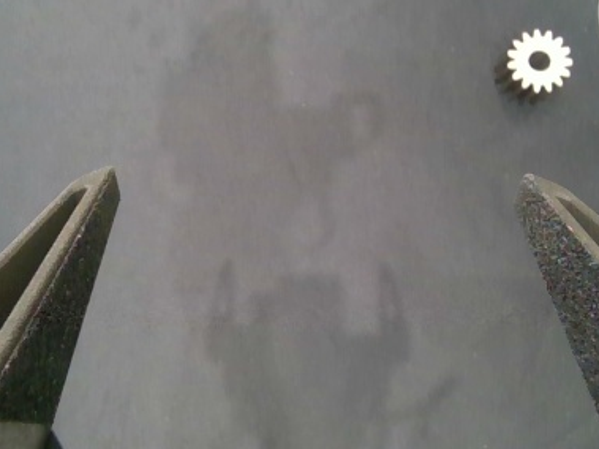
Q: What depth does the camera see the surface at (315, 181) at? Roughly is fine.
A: 14 inches.
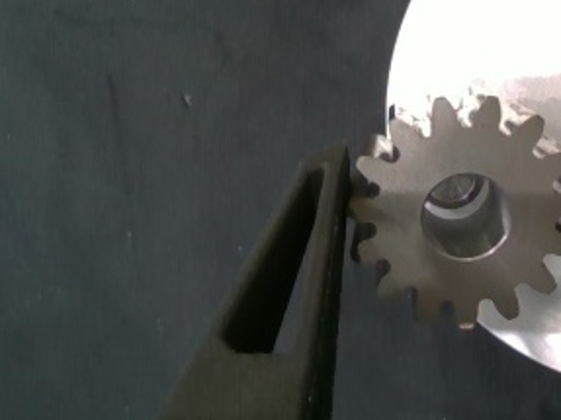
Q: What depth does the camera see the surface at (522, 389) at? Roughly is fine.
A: 6 inches.
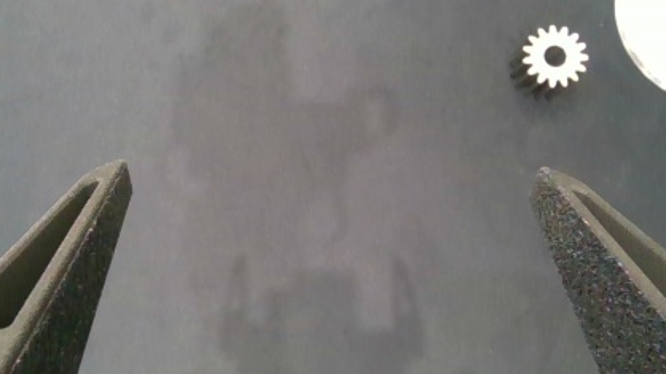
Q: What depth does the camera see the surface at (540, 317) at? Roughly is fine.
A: 14 inches.
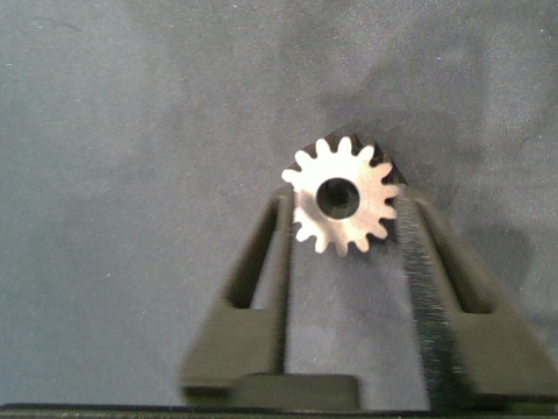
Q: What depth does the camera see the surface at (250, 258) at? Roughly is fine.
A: 4 inches.
